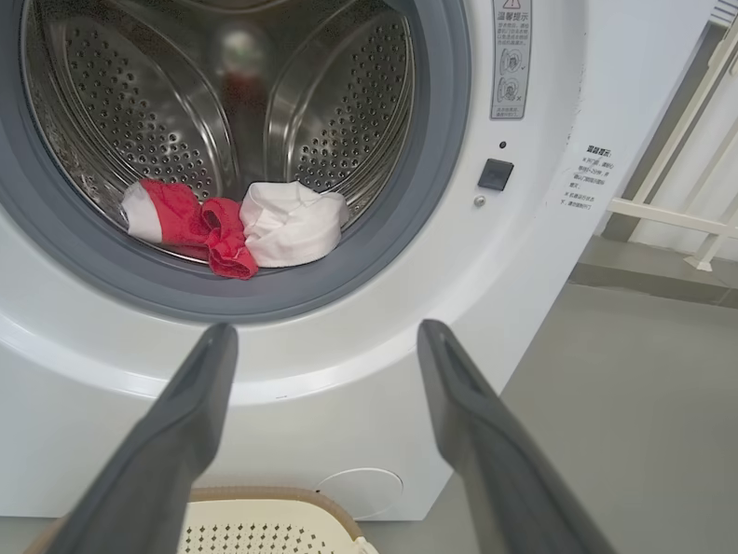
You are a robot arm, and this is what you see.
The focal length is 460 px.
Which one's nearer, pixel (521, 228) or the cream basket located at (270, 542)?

Pixel (521, 228)

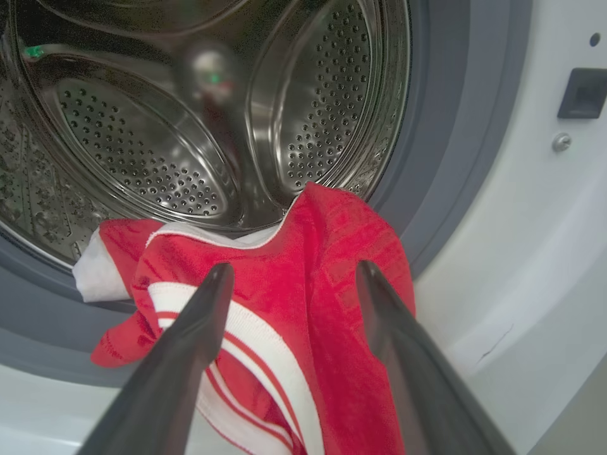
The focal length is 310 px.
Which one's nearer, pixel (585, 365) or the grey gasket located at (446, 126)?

The grey gasket located at (446, 126)

